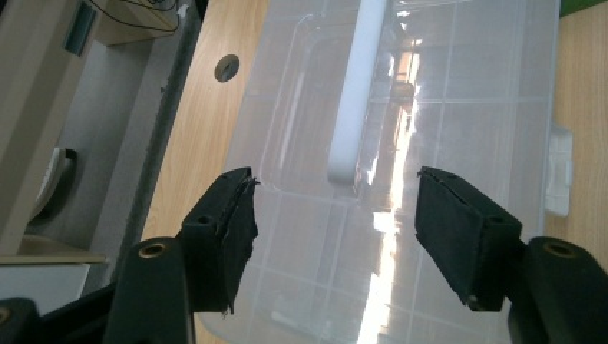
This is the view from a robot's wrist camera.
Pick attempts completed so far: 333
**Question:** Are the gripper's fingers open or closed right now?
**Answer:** The fingers are open, with a wide gap between them.

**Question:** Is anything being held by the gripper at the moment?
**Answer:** No, nothing is held between its fingers.

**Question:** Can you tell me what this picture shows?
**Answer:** Two black gripper fingers reach over a translucent plastic container with a long white bar on top, resting on a light wooden surface.

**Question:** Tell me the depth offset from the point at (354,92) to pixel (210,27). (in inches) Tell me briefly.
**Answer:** 15.6 inches, approximately.

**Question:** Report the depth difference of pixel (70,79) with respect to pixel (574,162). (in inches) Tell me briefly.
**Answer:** Around 35.6 inches deeper.

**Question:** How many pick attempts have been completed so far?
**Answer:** 333 pick attempts have been completed.

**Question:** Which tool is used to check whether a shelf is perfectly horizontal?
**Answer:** A spirit level

